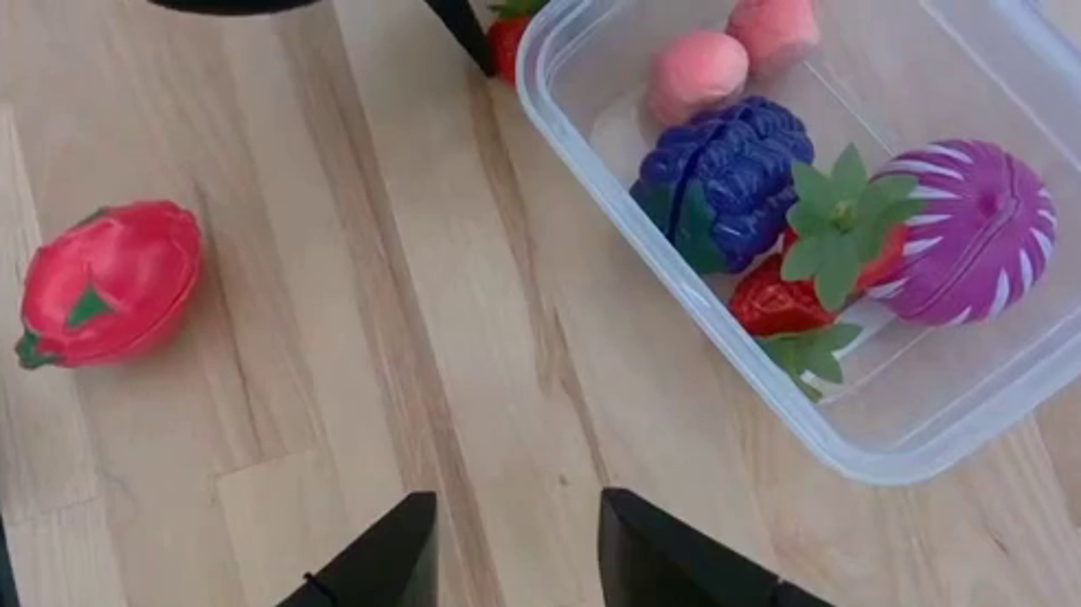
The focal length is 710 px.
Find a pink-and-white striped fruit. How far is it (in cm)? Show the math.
Pixel: (983, 231)
Edges: (959, 323), (969, 141)
Apparent size = sqrt((969 - 959)^2 + (323 - 141)^2) = 182 px
Physical size: about 5.2 cm
Depth = focal length * physical size / apparent size = 710 * 5.2 / 182 = 20.3 cm
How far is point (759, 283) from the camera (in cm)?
21.7
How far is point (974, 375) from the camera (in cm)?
23.4
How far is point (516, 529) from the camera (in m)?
0.252
